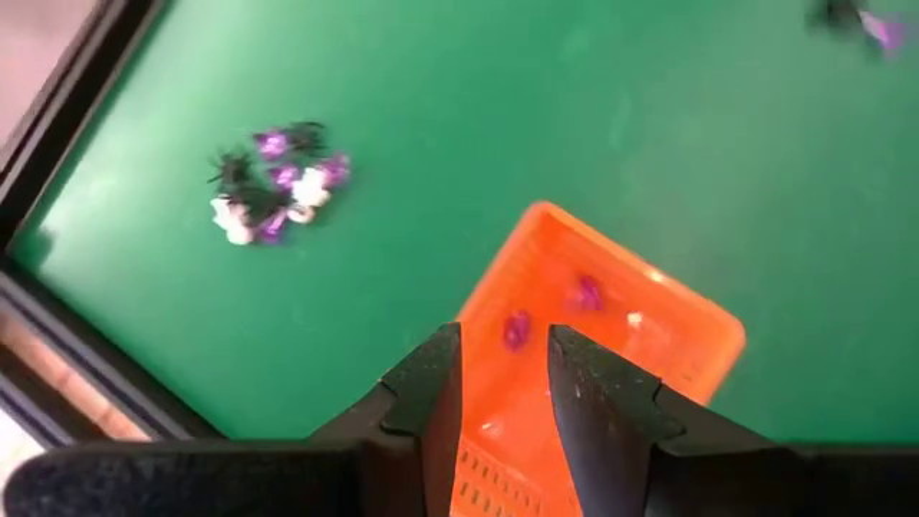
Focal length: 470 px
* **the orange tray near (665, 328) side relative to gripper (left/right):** Right
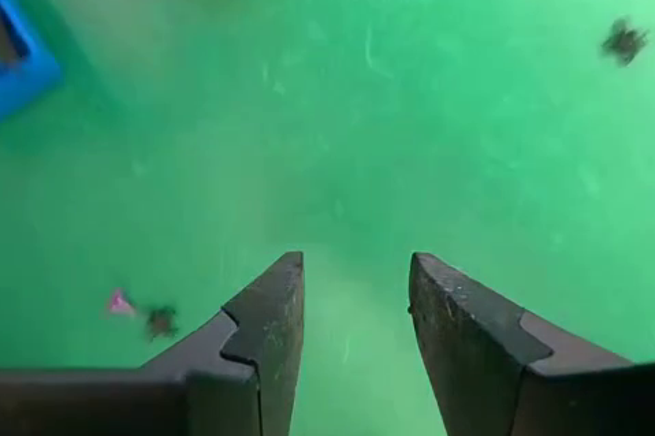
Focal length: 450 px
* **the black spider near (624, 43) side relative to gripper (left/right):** Right
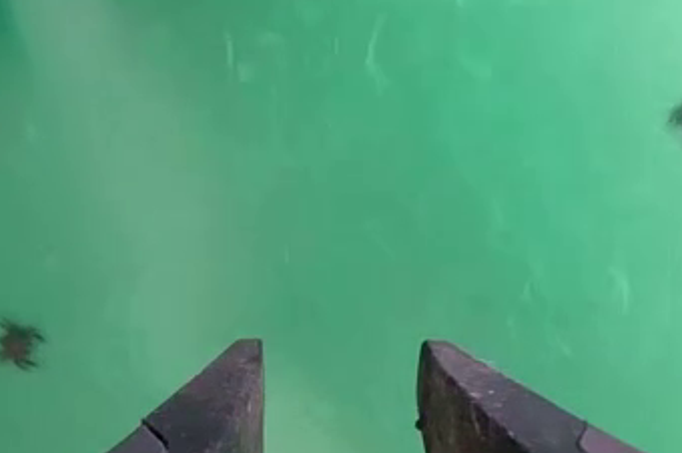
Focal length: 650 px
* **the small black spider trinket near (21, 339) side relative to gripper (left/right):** Left
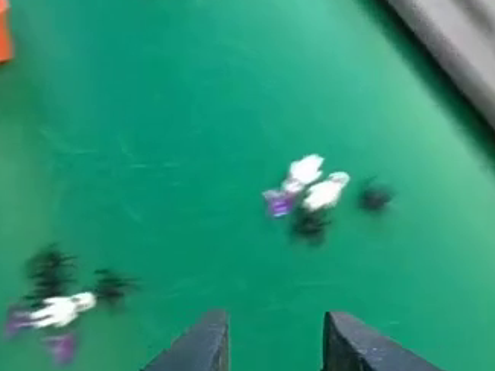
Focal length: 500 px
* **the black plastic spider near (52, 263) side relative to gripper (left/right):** Left
